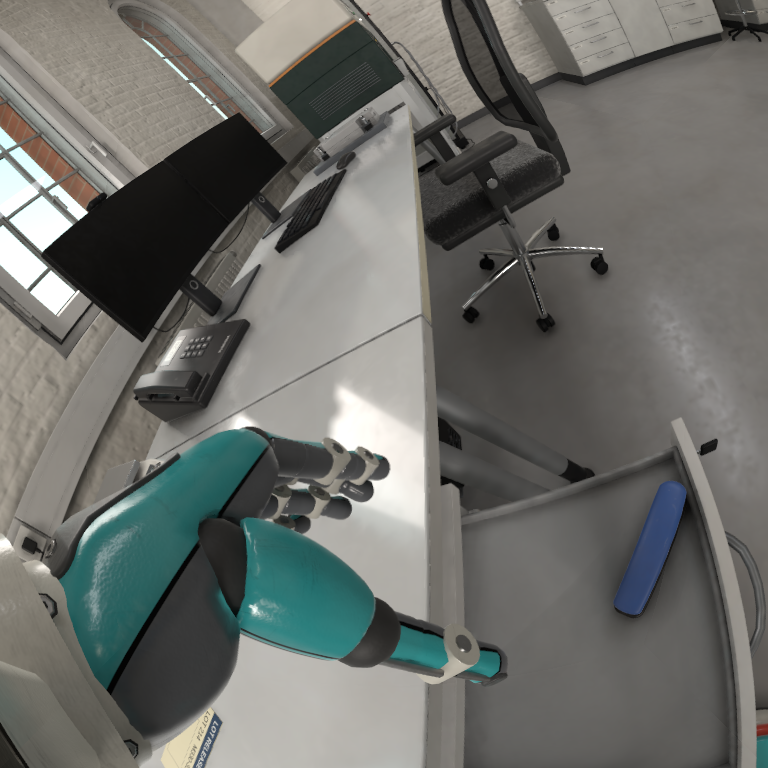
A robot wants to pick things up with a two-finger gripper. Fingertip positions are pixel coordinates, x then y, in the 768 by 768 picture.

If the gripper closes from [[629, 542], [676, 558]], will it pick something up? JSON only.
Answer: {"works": true}

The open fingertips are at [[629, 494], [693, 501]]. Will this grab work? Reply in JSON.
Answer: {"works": false, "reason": "off_balance"}

